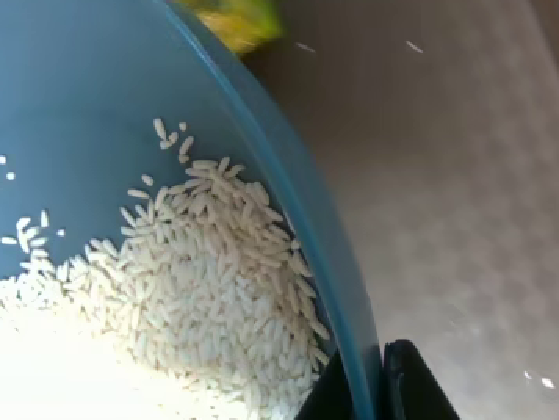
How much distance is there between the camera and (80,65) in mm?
139

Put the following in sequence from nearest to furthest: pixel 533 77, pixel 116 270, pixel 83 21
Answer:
pixel 83 21
pixel 116 270
pixel 533 77

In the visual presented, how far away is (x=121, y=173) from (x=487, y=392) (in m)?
0.20

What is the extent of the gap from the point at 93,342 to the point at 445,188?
0.556ft

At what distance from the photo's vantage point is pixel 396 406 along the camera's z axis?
67 millimetres

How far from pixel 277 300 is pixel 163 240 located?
35 millimetres

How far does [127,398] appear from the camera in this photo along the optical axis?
15.4cm

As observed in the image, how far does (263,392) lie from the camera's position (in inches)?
5.42

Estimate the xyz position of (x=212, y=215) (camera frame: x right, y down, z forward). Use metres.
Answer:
(-0.017, 0.001, 0.136)

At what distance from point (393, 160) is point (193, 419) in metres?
0.15

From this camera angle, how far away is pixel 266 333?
0.14 meters

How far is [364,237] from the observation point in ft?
0.82

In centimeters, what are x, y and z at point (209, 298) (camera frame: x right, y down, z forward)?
(-1.8, 2.3, 14.0)

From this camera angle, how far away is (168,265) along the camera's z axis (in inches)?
5.66

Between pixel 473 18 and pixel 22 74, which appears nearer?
pixel 22 74

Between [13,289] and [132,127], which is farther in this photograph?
[13,289]

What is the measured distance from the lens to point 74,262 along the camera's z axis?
157 millimetres

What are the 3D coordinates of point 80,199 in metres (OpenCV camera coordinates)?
(-0.055, -0.003, 0.154)

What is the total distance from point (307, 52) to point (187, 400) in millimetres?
177

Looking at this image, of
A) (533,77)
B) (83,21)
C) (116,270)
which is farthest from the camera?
(533,77)

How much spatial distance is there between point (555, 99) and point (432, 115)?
6.5 centimetres

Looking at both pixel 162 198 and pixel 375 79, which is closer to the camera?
pixel 162 198

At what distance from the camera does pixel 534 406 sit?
236mm
